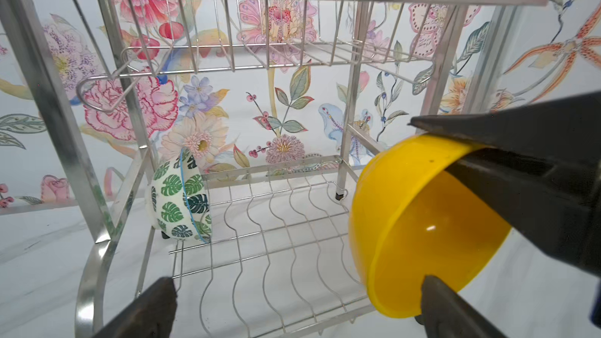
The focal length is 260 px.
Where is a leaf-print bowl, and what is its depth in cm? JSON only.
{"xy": [178, 198], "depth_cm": 28.0}
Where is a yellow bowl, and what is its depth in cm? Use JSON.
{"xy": [423, 226], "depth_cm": 17.3}
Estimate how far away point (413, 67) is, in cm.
58.1
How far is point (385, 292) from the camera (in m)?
0.14
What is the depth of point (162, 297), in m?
0.09
